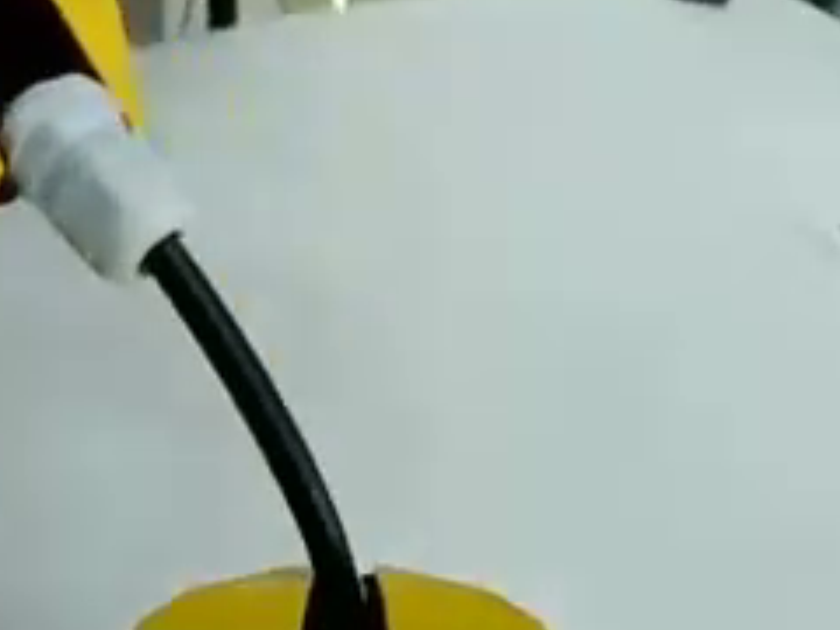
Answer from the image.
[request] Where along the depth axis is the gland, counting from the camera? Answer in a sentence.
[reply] Its depth is about 10.3 centimetres.
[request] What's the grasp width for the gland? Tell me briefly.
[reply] Approximately 1.9 centimetres.
